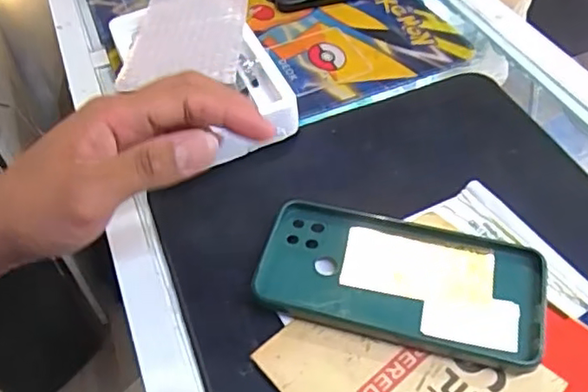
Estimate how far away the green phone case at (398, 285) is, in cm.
37.2
